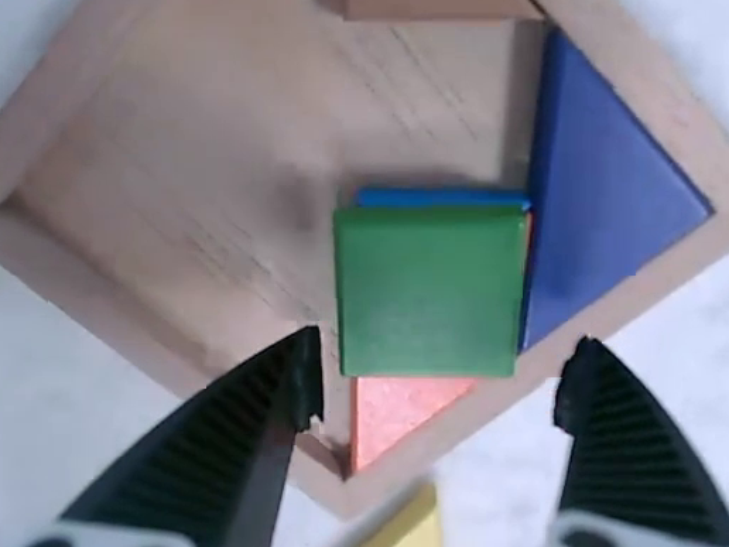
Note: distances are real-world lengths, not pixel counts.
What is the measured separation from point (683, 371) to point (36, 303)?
5.92 inches

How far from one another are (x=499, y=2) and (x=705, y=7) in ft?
0.133

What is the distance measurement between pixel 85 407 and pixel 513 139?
11.9 cm

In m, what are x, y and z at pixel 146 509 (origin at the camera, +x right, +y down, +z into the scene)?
(-0.028, 0.031, 0.084)

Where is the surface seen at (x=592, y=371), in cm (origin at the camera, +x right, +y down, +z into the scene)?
(3.9, 1.7, 11.0)

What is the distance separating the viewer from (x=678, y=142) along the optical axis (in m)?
0.118

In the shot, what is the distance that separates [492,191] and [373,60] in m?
0.035

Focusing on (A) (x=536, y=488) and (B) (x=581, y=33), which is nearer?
(B) (x=581, y=33)

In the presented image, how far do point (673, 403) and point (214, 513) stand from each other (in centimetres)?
11.8

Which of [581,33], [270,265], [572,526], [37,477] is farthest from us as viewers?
[37,477]

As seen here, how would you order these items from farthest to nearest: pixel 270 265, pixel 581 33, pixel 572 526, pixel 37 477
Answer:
pixel 37 477 > pixel 270 265 > pixel 581 33 > pixel 572 526

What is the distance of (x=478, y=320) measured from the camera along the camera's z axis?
0.125m

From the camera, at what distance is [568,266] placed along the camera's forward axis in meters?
0.129

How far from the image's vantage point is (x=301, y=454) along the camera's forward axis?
15.4cm

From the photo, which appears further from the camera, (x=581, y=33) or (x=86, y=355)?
(x=86, y=355)

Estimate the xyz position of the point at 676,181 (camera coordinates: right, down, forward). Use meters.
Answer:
(0.059, -0.017, 0.121)

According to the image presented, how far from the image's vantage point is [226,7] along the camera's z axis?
11.5cm

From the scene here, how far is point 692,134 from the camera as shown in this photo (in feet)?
0.387

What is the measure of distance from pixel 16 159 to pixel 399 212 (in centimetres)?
7.6

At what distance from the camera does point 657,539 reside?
0.255ft

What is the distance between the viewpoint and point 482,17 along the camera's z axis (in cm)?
11.2

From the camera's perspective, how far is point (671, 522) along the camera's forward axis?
0.081m

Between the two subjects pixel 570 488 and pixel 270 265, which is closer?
pixel 570 488
